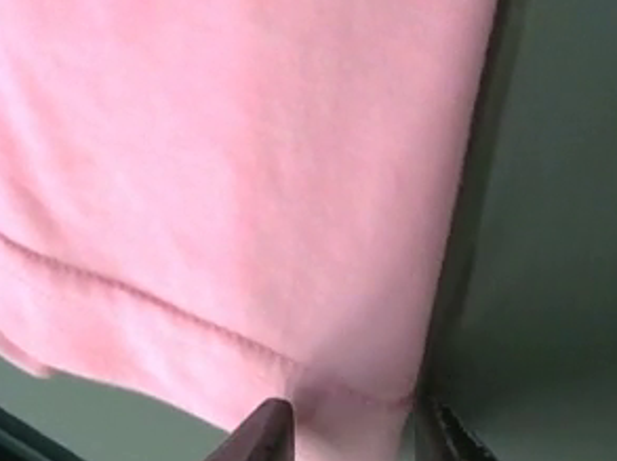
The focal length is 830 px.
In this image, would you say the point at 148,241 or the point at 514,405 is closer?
the point at 514,405

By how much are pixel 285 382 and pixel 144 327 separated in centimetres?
3.3

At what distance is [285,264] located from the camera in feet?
0.474

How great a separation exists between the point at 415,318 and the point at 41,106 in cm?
8.1

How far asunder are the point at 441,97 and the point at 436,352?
0.153 feet

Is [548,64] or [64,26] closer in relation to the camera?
[548,64]

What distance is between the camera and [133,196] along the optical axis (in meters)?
0.157

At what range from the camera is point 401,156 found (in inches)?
4.87

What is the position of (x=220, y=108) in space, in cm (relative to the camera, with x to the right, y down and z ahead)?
(-1.4, -2.0, 13.8)

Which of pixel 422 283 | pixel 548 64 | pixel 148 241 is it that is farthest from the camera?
pixel 148 241

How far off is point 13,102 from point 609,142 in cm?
11.1

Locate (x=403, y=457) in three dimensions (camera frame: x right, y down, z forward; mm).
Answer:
(18, 43, 154)

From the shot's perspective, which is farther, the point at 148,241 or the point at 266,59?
the point at 148,241

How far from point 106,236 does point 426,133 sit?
0.244 feet

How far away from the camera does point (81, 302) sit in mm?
177

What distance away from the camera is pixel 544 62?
4.37 inches

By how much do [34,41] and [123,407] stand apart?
87mm

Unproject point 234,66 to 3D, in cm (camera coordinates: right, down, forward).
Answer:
(-1.1, -2.6, 13.4)

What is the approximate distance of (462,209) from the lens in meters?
0.127

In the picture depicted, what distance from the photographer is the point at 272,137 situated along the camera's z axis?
5.32 inches

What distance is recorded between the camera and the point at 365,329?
5.54 inches

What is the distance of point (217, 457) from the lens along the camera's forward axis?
109 millimetres

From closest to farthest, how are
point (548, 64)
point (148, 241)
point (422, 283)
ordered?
point (548, 64) < point (422, 283) < point (148, 241)
